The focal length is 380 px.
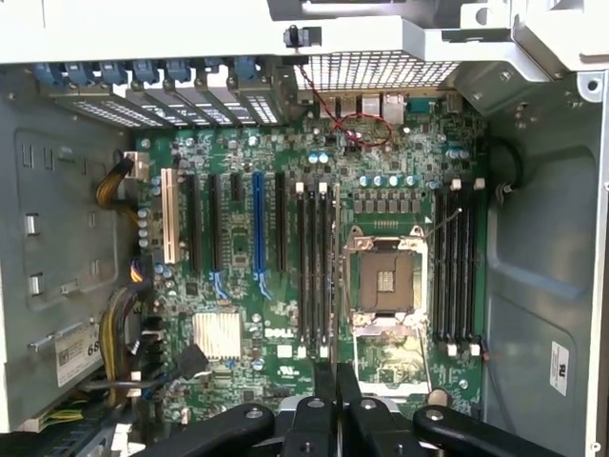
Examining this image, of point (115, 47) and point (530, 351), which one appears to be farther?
point (530, 351)

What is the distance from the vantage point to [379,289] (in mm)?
350

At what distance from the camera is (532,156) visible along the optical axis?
0.26m

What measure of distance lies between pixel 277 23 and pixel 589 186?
7.28 inches

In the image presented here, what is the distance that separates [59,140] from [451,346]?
0.35 m

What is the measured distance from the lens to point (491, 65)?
0.22m

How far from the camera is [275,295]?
14.02 inches

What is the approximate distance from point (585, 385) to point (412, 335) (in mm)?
151

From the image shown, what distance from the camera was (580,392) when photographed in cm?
21.2

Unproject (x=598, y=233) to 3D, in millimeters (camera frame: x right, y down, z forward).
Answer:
(152, 0, 191)

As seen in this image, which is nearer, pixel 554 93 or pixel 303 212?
pixel 554 93

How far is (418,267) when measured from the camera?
0.35 m

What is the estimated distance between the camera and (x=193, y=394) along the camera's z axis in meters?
0.37

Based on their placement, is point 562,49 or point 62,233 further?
point 62,233

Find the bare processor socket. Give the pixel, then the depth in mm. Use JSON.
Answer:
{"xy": [385, 281], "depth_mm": 349}

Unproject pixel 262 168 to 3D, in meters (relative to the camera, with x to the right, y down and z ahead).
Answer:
(-0.038, -0.060, 0.347)

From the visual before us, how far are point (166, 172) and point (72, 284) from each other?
12.0 centimetres

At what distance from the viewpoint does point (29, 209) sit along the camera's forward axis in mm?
232
